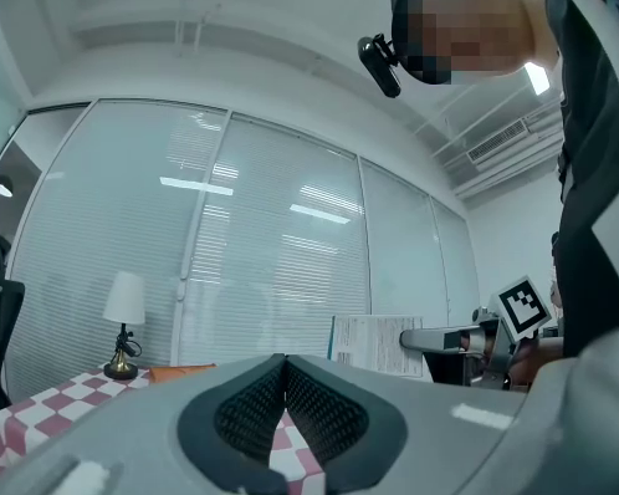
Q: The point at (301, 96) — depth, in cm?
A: 153.8 cm
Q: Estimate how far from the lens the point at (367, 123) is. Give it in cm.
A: 186.3 cm
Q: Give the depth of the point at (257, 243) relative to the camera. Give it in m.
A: 0.942 m
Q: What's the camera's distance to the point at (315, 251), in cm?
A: 108.3 cm
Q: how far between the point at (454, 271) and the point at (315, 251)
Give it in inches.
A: 68.8 in
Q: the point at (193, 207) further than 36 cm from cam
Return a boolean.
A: True
